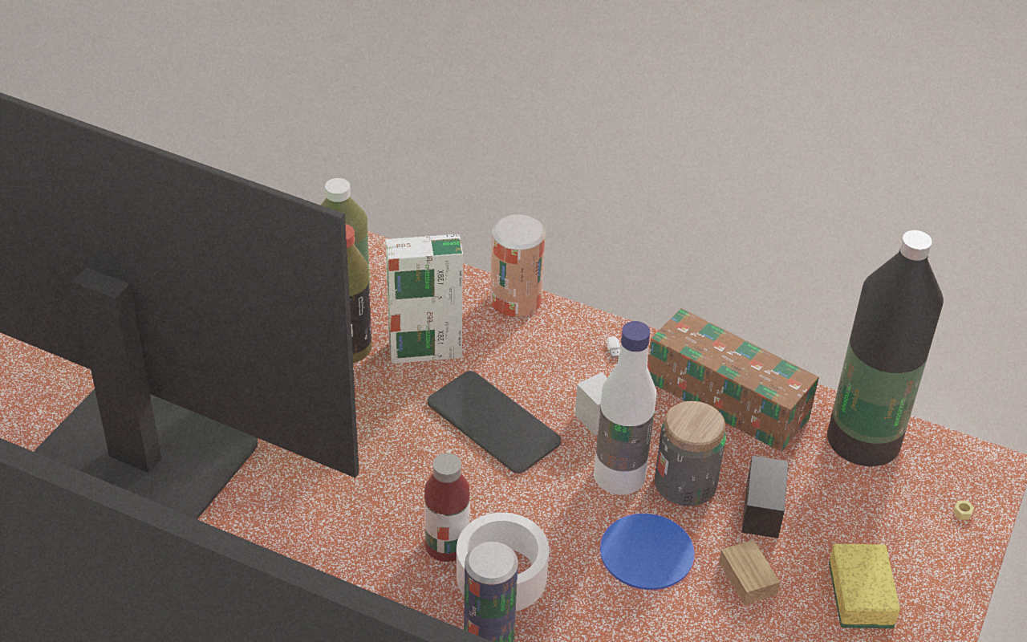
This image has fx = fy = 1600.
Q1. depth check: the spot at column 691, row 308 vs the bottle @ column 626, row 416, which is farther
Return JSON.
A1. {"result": "spot at column 691, row 308"}

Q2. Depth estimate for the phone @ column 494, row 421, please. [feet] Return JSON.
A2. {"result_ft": 6.2}

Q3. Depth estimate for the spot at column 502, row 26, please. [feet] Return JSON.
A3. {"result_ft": 11.9}

